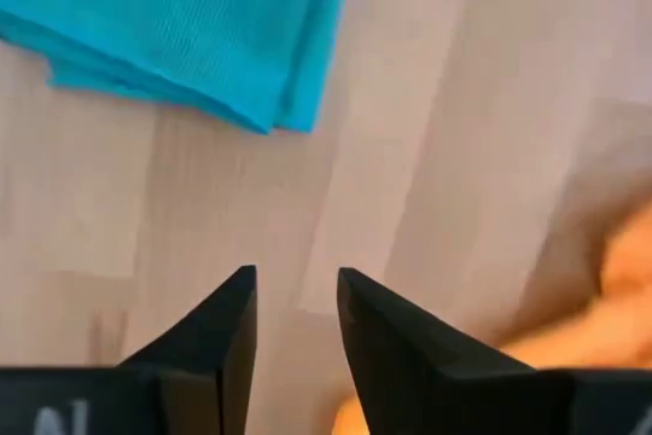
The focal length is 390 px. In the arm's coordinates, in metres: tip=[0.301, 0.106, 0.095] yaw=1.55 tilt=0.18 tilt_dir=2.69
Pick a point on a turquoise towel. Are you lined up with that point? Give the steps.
Turquoise towel: at (226, 56)
Spot straight below the gripper: (273, 214)
Offset right in the picture ≈ -0.024 m
Offset up in the picture ≈ 0.077 m
Picture right, in the arm's axes = (cos(yaw), sin(yaw)) = (cos(1.55), sin(1.55)) = (0.021, 1.000)
Picture up, in the arm's axes = (-sin(yaw), cos(yaw)) = (-1.000, 0.021)
Move = offset right × picture right + offset up × picture up = -0.024 × (0.021, 1.000) + 0.077 × (-1.000, 0.021) = (-0.078, -0.022) m
Target = tip + move = (0.301, 0.106) + (-0.078, -0.022) = (0.223, 0.084) m
Length of the move = √((-0.078)² + (-0.022)²) = 0.081 m
Lined up (within 0.02 m)? 0.081 ≥ 0.02, so no
